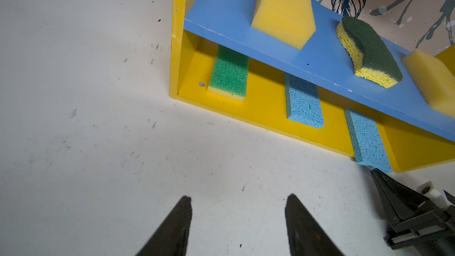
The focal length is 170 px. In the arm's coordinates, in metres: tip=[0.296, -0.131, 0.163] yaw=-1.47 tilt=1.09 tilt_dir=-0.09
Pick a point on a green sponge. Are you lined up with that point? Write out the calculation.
Green sponge: pixel (227, 84)
Spot straight below the gripper: (193, 217)
Error right in the image ≈ 0.029 m
Error up in the image ≈ 0.183 m
Image right, in the arm's axes = (cos(yaw), sin(yaw)) = (cos(-1.47), sin(-1.47)) = (0.101, -0.995)
Image up, in the arm's axes = (-sin(yaw), cos(yaw)) = (0.995, 0.101)
Move = error right × image right + error up × image up = 0.029 × (0.101, -0.995) + 0.183 × (0.995, 0.101) = (0.185, -0.010) m
Goal = tip + move = (0.296, -0.131) + (0.185, -0.010) = (0.481, -0.141) m
Distance to move = √(0.185² + (-0.010)²) = 0.185 m
Lined up (within 0.02 m)? 0.185 ≥ 0.02, so no
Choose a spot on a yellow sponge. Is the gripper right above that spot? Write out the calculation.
Yellow sponge: pixel (283, 19)
Spot straight below the gripper: (193, 217)
Error right in the image ≈ 0.049 m
Error up in the image ≈ 0.169 m
Image right, in the arm's axes = (cos(yaw), sin(yaw)) = (cos(-1.47), sin(-1.47)) = (0.101, -0.995)
Image up, in the arm's axes = (-sin(yaw), cos(yaw)) = (0.995, 0.101)
Move = error right × image right + error up × image up = 0.049 × (0.101, -0.995) + 0.169 × (0.995, 0.101) = (0.173, -0.032) m
Goal = tip + move = (0.296, -0.131) + (0.173, -0.032) = (0.469, -0.163) m
Distance to move = √(0.173² + (-0.032)²) = 0.176 m
Lined up (within 0.02 m)? 0.176 ≥ 0.02, so no
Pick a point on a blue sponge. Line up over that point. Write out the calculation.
Blue sponge: pixel (303, 107)
Spot straight below the gripper: (193, 217)
Error right in the image ≈ 0.187 m
Error up in the image ≈ 0.174 m
Image right, in the arm's axes = (cos(yaw), sin(yaw)) = (cos(-1.47), sin(-1.47)) = (0.101, -0.995)
Image up, in the arm's axes = (-sin(yaw), cos(yaw)) = (0.995, 0.101)
Move = error right × image right + error up × image up = 0.187 × (0.101, -0.995) + 0.174 × (0.995, 0.101) = (0.192, -0.168) m
Goal = tip + move = (0.296, -0.131) + (0.192, -0.168) = (0.488, -0.299) m
Distance to move = √(0.192² + (-0.168)²) = 0.255 m
Already lined up (within 0.02 m)? 0.255 ≥ 0.02, so no
